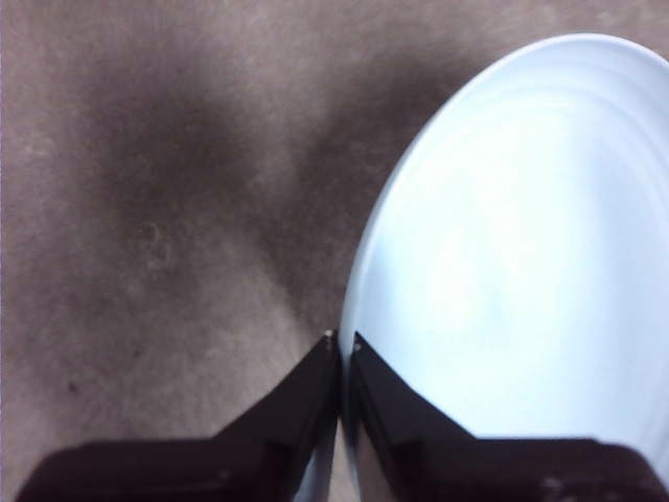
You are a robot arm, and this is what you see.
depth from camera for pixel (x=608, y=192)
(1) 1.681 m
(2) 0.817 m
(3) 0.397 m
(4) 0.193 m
(4) 0.193 m

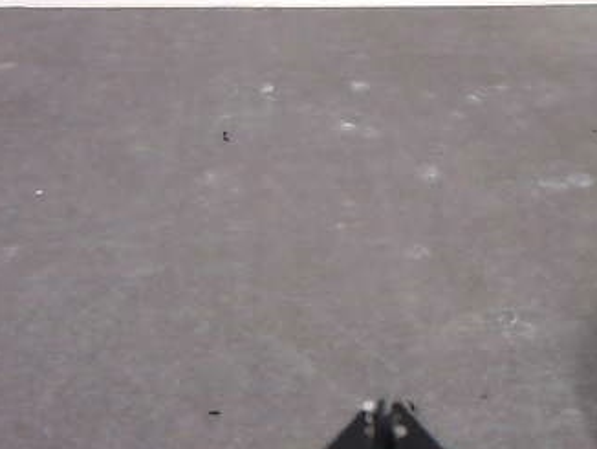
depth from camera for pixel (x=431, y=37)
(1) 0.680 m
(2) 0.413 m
(1) 0.680 m

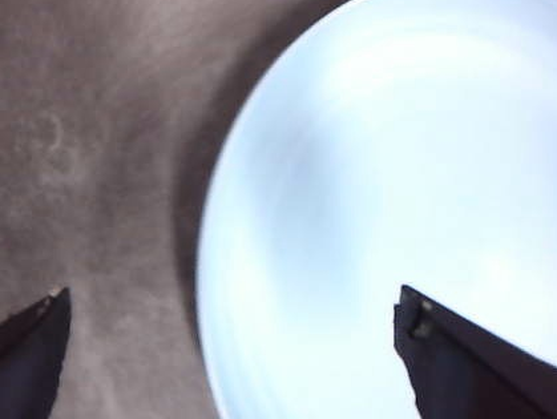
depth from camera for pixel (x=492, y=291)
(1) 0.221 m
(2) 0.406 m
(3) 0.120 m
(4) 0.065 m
(1) 0.221 m

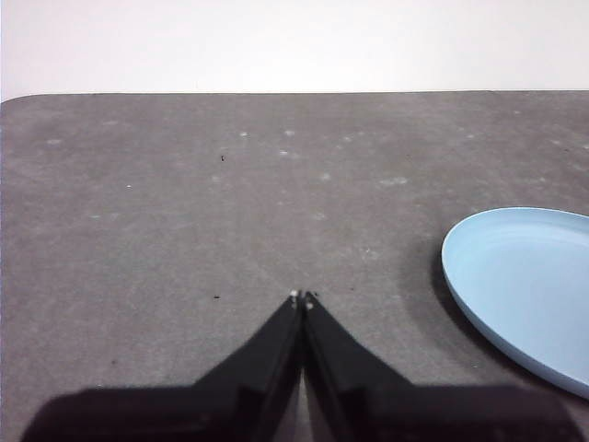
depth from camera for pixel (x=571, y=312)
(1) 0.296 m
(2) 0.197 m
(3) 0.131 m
(1) 0.296 m

